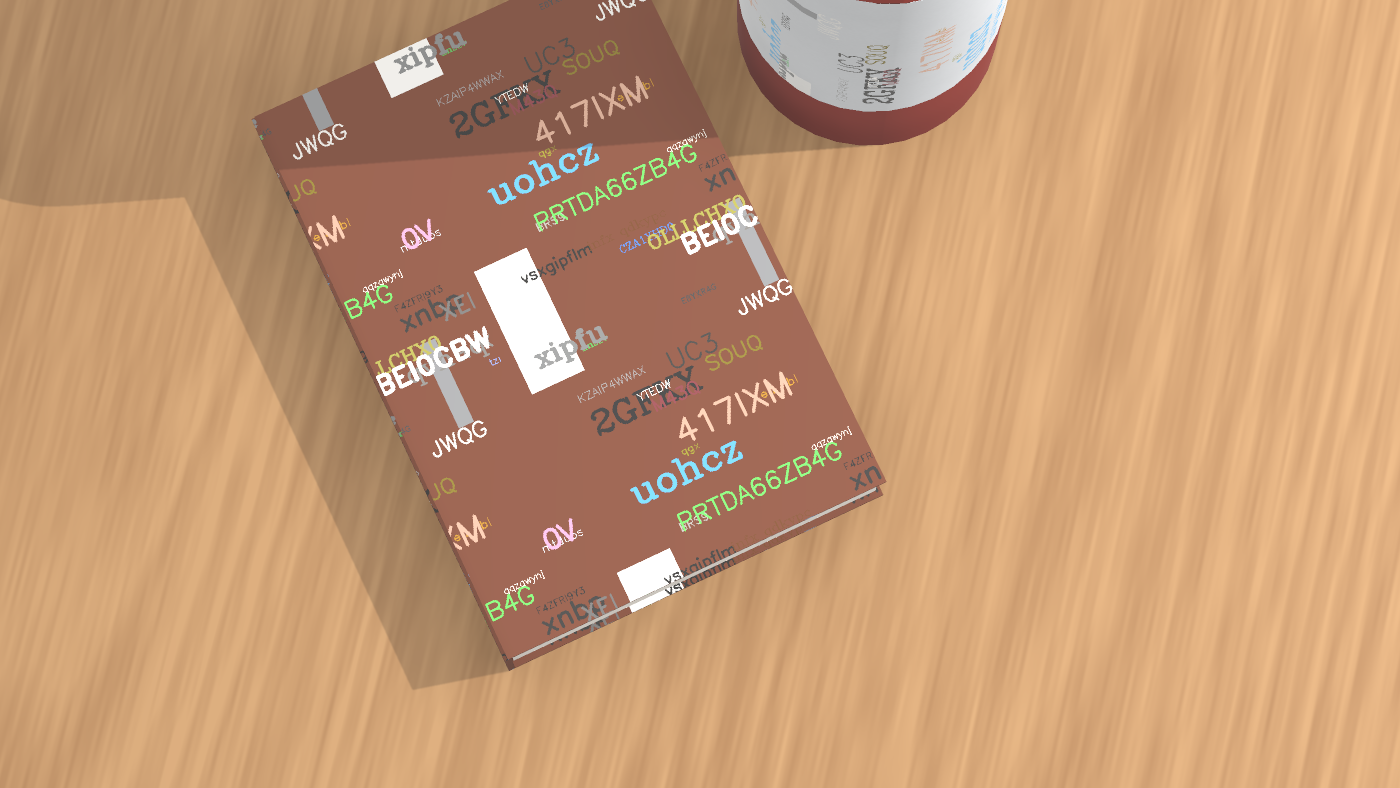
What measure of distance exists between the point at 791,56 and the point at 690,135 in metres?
0.054

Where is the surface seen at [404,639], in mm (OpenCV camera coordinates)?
(-83, 69, 1184)

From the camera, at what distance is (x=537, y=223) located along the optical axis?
3.874 ft

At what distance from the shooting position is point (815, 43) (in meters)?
1.116

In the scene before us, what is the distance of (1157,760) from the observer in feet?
3.862

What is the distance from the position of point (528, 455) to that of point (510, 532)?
22 millimetres

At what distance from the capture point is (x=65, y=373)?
1198 millimetres

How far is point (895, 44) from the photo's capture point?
1101 millimetres

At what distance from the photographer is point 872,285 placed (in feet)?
3.944

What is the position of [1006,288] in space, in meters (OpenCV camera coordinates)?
(0.088, -0.030, 1.202)

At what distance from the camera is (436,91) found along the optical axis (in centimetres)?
118.8

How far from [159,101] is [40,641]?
0.525 feet

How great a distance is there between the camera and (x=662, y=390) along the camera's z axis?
46.15 inches

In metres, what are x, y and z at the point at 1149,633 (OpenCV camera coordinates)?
(0.127, 0.068, 1.184)

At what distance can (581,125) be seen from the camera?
118.6 centimetres

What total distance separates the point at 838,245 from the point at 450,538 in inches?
5.60

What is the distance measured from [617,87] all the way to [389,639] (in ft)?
0.554

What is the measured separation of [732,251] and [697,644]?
111mm
